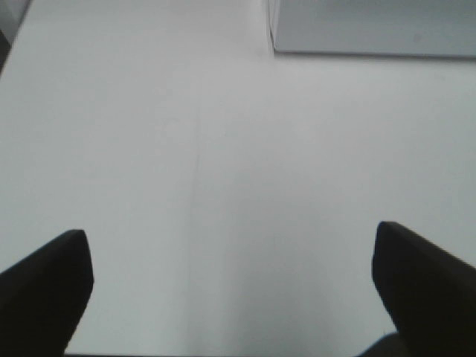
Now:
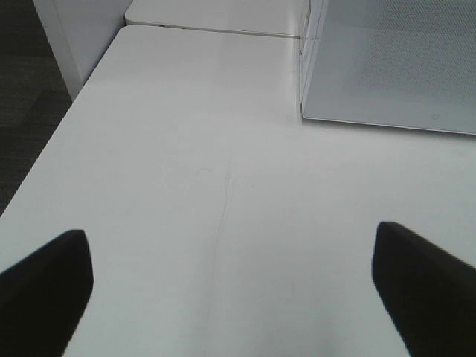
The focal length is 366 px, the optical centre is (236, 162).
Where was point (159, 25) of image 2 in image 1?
out of view
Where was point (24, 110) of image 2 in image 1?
out of view
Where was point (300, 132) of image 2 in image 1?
[272, 67]
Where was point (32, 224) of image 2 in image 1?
out of view
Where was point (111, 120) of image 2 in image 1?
[56, 68]
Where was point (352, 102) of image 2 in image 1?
[328, 29]
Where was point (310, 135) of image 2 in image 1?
[284, 70]
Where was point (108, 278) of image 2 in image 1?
hidden
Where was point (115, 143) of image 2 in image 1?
[64, 95]
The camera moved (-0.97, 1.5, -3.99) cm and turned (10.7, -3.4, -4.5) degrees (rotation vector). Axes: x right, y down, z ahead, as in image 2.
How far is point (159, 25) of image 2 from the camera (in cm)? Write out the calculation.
In image 1: out of view, so can't triangulate
Depth by eye ≈ 72.2 cm
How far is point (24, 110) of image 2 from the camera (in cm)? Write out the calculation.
In image 1: out of view, so can't triangulate
Depth by eye ≈ 153.4 cm
